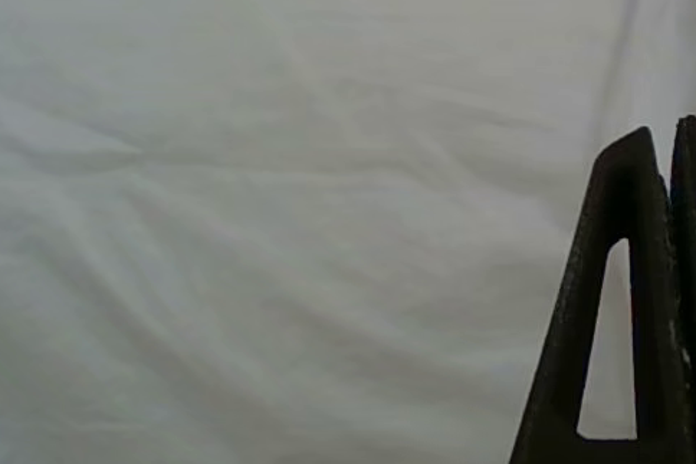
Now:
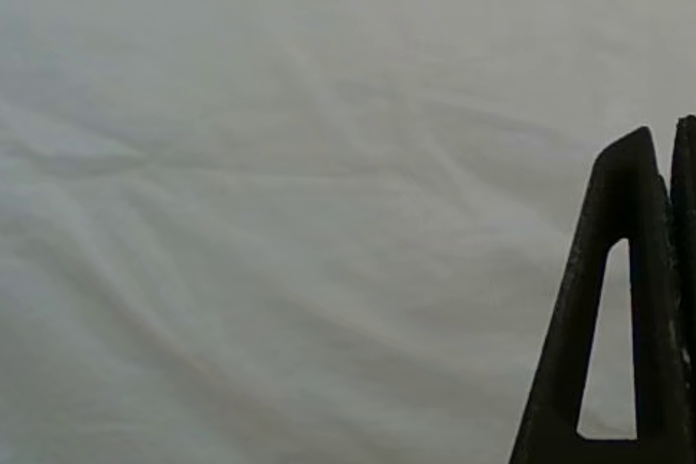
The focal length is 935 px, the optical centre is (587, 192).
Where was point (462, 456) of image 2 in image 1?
[457, 453]
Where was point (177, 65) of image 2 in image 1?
[172, 62]
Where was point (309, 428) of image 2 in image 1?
[305, 426]
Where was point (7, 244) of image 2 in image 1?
[2, 242]
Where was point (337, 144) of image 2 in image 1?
[331, 141]
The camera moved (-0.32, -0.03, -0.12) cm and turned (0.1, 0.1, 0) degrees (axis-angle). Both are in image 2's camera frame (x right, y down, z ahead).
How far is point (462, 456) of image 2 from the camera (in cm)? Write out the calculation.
Same point in image 1: (457, 453)
Lens distortion: small
Corrected for the turn = (457, 453) rotated by (-0.1, -0.1, 0) degrees = (455, 455)
Disparity in x = 455 - 462 = -7 px, too small to triangulate
Depth ~ 44.0 cm
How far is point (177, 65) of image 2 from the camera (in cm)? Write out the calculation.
Same point in image 1: (172, 62)
Lens distortion: small
Corrected for the turn = (172, 62) rotated by (-0.1, -0.1, 0) degrees = (170, 64)
Disparity in x = 170 - 177 = -7 px, too small to triangulate
Depth ~ 42.7 cm
